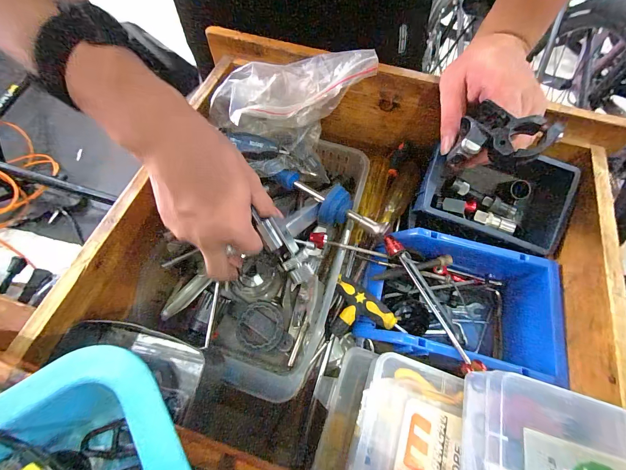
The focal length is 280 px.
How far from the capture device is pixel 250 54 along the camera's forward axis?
330 millimetres

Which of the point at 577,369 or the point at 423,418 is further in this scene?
the point at 577,369

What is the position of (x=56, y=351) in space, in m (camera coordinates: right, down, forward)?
(-0.203, 0.092, 0.220)

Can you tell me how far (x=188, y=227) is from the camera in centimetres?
21.7

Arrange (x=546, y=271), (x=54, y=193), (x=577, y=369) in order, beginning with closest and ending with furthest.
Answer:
(x=577, y=369) < (x=546, y=271) < (x=54, y=193)

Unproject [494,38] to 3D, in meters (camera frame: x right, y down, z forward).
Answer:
(0.169, -0.182, 0.258)

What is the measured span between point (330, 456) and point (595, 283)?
0.877 ft

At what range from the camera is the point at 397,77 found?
1.006ft

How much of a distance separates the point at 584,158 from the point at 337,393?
1.133ft

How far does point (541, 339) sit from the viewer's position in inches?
10.33

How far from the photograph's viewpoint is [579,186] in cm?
28.4

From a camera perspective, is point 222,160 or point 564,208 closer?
point 222,160

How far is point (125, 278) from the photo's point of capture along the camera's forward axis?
0.27 metres

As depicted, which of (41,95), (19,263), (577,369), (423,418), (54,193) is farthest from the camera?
(41,95)

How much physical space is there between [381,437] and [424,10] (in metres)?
0.49

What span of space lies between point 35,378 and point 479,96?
339 millimetres

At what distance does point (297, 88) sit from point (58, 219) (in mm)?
1182

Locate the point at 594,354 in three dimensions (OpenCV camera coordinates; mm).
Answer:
(223, 94, 219)

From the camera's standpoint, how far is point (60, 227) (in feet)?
3.30

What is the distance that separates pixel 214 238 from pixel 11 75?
180.4 cm

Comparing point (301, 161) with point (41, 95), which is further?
point (41, 95)

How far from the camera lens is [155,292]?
0.31 m

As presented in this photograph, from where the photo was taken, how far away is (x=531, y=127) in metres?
0.21
